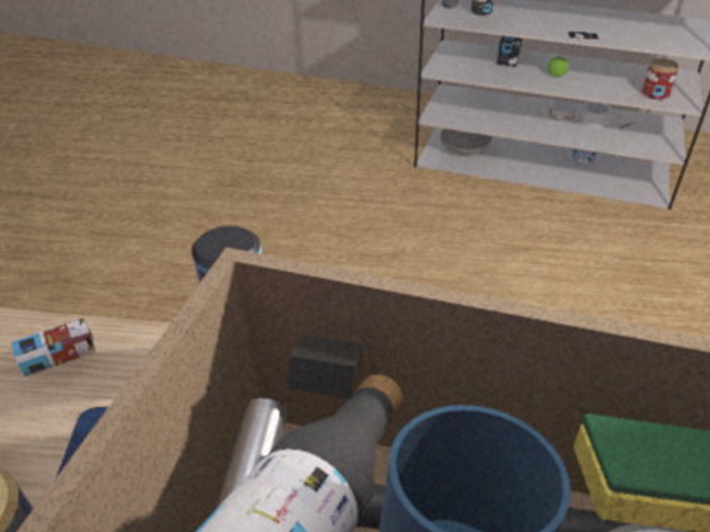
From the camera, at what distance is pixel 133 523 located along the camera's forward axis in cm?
37.2

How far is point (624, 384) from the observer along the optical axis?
405mm

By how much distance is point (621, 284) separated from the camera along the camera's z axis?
187.9 cm

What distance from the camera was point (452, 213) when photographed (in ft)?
7.100

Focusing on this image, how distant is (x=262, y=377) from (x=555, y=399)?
221 mm

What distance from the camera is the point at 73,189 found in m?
2.311

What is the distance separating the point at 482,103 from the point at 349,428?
85.88 inches

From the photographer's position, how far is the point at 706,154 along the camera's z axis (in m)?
2.424

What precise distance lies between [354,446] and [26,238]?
2041 mm

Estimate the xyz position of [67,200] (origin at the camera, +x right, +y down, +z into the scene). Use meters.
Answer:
(-0.954, -0.216, 2.262)

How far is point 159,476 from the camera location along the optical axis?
15.42 inches

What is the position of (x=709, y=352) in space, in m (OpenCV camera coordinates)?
(0.203, 0.050, 0.370)

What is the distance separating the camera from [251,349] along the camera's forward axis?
496mm
